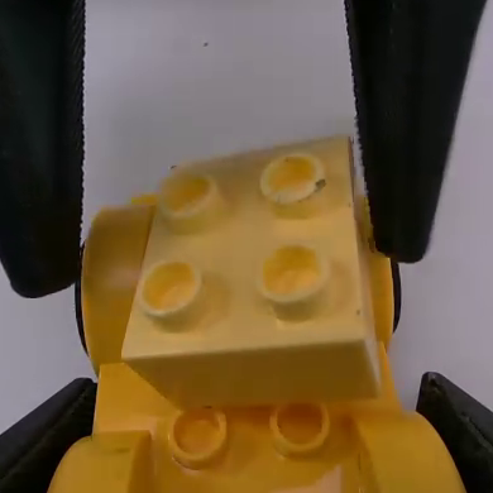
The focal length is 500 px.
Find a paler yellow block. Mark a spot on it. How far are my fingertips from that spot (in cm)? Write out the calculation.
Where the fingertips would meet: at (258, 405), depth ≈ 9.5 cm
Paler yellow block: at (250, 312), depth ≈ 6.7 cm
Ahead = object depth - fingertip depth = 6.7 - 9.5 = -2.8 cm
Right of the fingertips ≈ -0.1 cm
Down from the fingertips ≈ -2.3 cm
Total distance = √(ahead² + right² + down²) = √((-2.8)² + (-0.1)² + (-2.3)²) = 3.6 cm
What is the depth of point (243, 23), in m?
0.20
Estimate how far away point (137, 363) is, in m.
0.07
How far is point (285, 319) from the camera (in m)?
0.07
